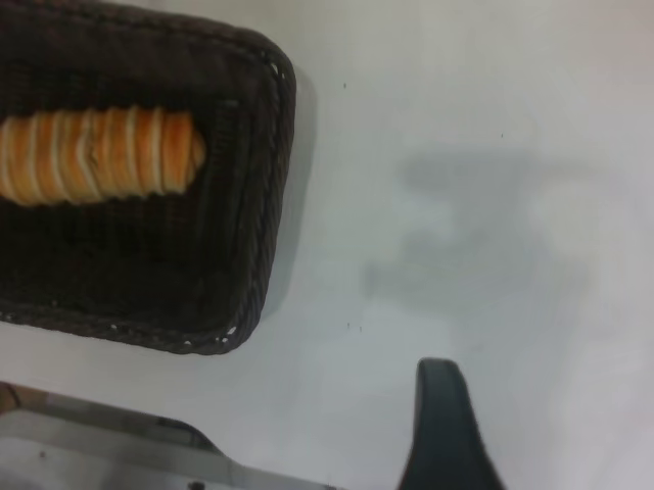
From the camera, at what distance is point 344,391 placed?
48.0 centimetres

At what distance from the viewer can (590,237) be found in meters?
0.46

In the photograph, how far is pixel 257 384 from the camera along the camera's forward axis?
1.590ft

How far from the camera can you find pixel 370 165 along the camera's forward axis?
0.46 metres

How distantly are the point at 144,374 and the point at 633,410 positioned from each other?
14.62 inches

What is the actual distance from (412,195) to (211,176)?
0.15 meters

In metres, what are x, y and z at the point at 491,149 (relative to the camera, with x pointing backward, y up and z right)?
(-0.456, 0.074, 0.124)

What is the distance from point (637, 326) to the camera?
1.510 ft

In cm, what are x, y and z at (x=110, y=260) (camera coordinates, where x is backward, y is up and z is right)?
(-46.0, -0.8, -15.5)

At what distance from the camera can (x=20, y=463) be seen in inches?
30.87

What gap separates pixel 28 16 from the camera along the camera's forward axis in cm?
37.1

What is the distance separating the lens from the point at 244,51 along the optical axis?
360 millimetres

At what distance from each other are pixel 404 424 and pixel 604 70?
0.30 meters

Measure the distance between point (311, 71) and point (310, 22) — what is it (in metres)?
0.04

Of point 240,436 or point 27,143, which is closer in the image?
point 27,143

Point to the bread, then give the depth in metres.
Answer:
(102, 155), 0.416 metres

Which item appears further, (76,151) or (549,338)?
(549,338)

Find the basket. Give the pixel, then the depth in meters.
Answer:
[262, 204], 0.372 meters
